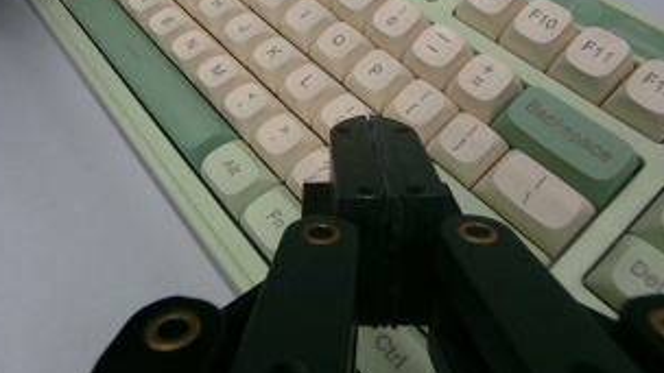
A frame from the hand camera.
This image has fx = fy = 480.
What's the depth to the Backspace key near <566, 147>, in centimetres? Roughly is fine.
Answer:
13
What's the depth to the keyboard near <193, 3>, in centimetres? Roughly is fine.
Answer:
19
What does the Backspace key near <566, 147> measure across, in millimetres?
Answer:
18
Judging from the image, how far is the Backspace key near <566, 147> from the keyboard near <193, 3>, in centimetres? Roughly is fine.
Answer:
15
